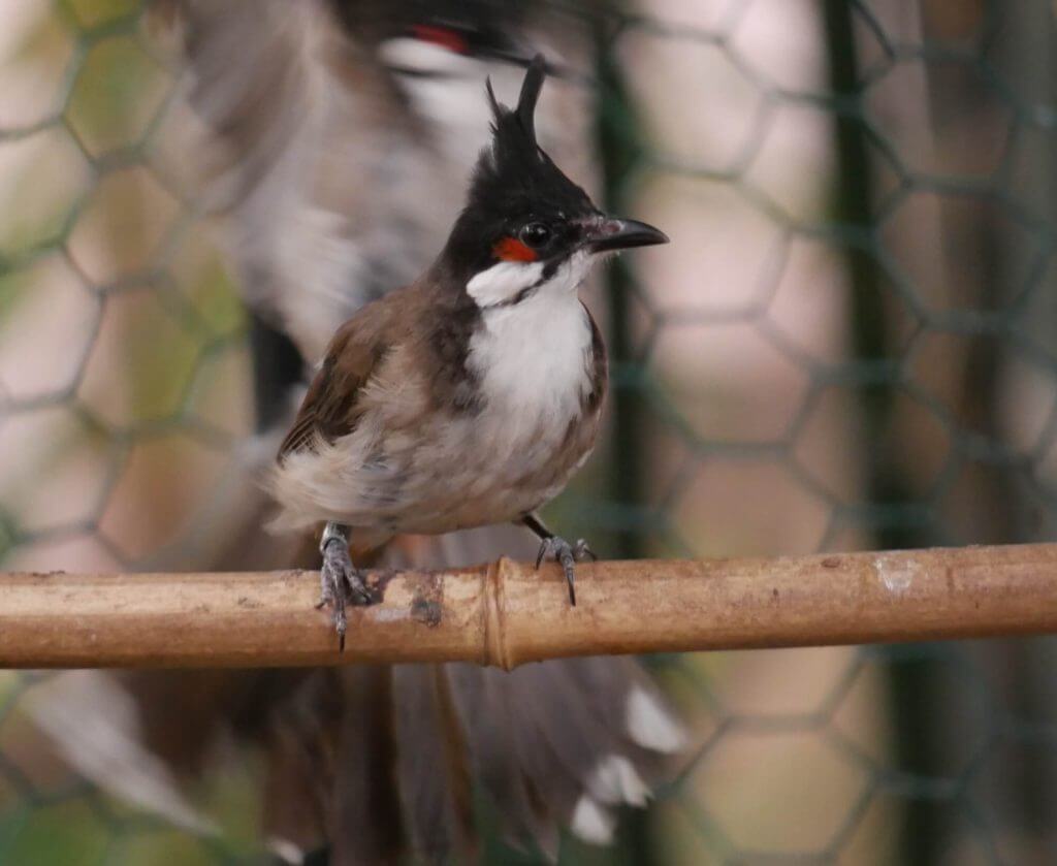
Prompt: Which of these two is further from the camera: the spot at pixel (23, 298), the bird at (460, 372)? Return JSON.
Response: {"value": "spot at pixel (23, 298)"}

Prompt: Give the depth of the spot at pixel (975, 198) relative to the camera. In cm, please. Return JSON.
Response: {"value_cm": 54.4}

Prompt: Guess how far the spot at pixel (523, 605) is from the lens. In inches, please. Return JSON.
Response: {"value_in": 15.4}

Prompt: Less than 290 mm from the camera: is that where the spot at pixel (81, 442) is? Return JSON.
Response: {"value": false}

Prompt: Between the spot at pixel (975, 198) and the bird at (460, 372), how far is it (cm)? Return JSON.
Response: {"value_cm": 17.7}

